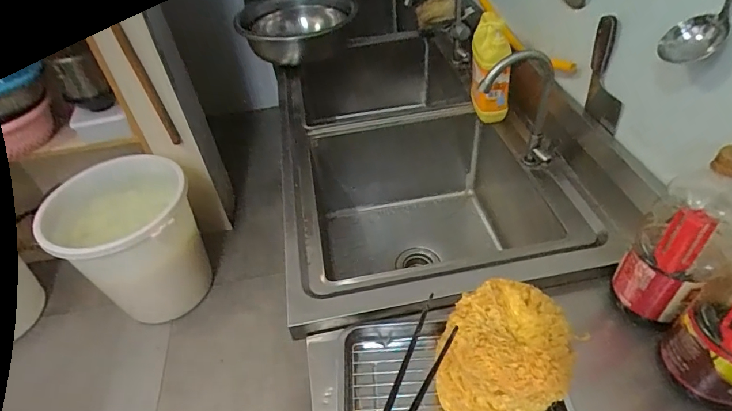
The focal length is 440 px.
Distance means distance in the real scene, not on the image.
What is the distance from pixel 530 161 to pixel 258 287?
45.92 inches

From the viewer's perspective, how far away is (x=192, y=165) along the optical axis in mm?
1549

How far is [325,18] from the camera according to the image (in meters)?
1.393

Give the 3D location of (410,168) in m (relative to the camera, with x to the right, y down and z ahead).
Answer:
(0.130, -0.107, 1.275)

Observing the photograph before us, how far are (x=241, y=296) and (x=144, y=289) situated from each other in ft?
1.140

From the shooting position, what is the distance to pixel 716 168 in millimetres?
536

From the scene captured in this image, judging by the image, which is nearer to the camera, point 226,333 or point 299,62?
point 299,62

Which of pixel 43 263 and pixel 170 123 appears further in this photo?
pixel 43 263

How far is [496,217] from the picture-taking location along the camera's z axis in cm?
126.8

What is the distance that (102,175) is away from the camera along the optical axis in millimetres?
1591

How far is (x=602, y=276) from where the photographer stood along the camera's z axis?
0.755 meters

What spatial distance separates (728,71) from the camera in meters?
0.584

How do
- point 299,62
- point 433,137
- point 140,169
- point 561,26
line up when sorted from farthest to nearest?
1. point 140,169
2. point 299,62
3. point 433,137
4. point 561,26

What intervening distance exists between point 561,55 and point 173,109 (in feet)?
3.933

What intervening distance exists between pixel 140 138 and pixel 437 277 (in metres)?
1.286

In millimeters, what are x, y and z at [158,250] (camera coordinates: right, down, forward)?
(-676, 145, 1420)

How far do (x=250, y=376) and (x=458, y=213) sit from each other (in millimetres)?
901

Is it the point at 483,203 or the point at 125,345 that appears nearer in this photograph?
the point at 483,203

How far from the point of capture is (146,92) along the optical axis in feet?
4.649

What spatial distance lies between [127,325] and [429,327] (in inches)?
55.74

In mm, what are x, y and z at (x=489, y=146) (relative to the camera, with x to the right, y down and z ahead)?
(350, -167, 1233)

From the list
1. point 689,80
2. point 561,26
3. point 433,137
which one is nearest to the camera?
point 689,80

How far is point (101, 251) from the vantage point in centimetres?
126.5
